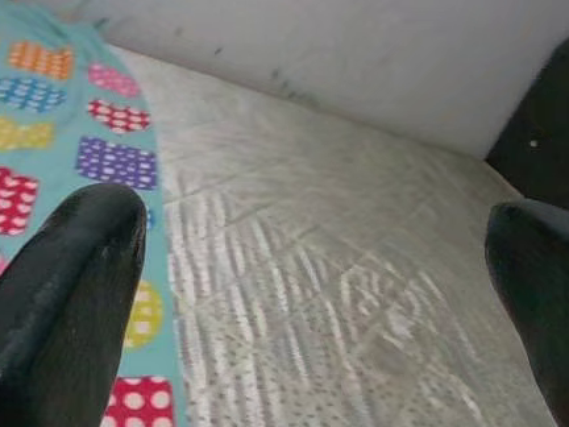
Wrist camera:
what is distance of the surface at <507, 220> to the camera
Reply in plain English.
From the viewpoint of this photo, the surface at <507, 220> is 9.5 centimeters away.
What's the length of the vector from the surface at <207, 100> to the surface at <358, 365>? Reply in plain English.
The 3D distance between the surface at <207, 100> and the surface at <358, 365> comes to 78.0 centimeters.
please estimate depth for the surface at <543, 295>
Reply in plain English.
From the viewpoint of this photo, the surface at <543, 295> is 8.4 centimeters away.
